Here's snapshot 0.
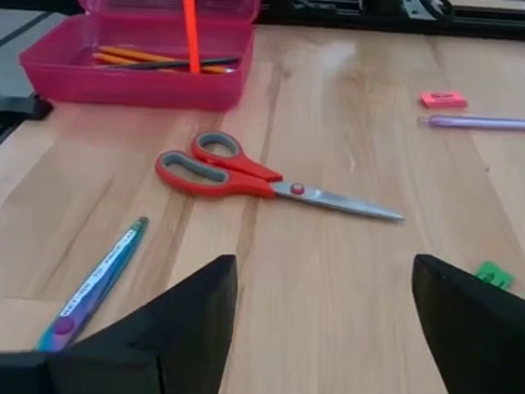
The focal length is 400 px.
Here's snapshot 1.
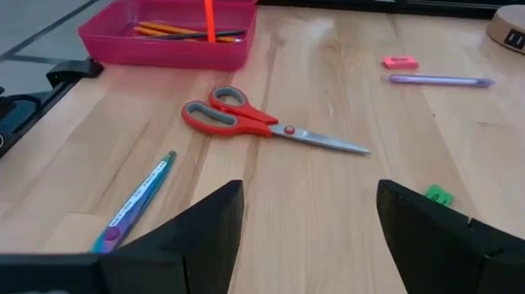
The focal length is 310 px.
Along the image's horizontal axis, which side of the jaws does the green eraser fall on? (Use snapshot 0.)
Right.
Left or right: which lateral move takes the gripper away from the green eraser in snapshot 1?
Left.
